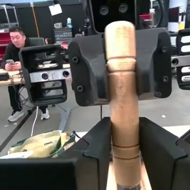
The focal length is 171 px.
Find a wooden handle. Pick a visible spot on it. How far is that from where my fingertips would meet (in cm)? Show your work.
Where the fingertips would meet: at (126, 126), depth ~ 11.0 cm
Wooden handle: at (124, 150), depth ~ 9.5 cm
Ahead = object depth - fingertip depth = 9.5 - 11.0 = -1.5 cm
Right of the fingertips ~ -0.2 cm
Down from the fingertips ~ 1.1 cm
Total distance = sqrt(ahead**2 + right**2 + down**2) = sqrt((-1.5)**2 + (-0.2)**2 + 1.1**2) = 1.9 cm
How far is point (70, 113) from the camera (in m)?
2.702
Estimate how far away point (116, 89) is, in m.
0.093
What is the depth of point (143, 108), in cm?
275.6
